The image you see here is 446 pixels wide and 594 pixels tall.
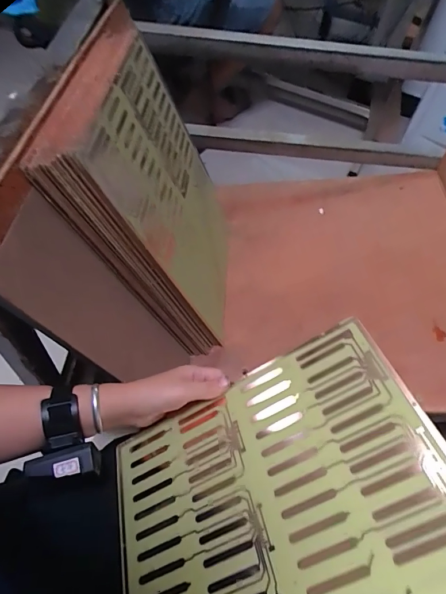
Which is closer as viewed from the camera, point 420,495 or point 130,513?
point 420,495

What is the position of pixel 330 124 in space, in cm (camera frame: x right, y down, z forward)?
(47.4, -76.1, 168.1)

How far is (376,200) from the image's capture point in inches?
34.92

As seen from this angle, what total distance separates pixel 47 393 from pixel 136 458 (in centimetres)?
13.2

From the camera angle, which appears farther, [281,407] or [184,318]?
[184,318]

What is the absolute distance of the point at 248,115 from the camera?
1.672m

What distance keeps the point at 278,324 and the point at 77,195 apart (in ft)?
1.496

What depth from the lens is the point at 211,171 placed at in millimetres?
1013

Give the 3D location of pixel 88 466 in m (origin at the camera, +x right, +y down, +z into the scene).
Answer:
(-0.138, 0.174, 0.390)

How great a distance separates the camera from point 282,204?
0.935 metres

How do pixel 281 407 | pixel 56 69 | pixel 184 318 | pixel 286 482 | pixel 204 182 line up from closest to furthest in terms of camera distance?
pixel 286 482 < pixel 281 407 < pixel 56 69 < pixel 184 318 < pixel 204 182

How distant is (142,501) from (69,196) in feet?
1.147

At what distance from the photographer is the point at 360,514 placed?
1.021ft

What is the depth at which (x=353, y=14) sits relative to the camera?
6.055ft

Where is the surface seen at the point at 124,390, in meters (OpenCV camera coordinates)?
(-0.111, 0.105, 0.427)

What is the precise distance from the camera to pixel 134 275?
1.795 feet

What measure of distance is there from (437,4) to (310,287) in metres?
1.400

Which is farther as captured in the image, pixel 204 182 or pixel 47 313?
pixel 204 182

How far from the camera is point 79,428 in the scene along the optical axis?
40.7 cm

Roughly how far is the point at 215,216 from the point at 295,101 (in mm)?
1101

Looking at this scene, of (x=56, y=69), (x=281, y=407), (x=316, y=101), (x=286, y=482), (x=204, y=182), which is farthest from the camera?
(x=316, y=101)

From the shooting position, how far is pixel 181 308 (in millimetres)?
629

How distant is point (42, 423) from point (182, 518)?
0.571ft
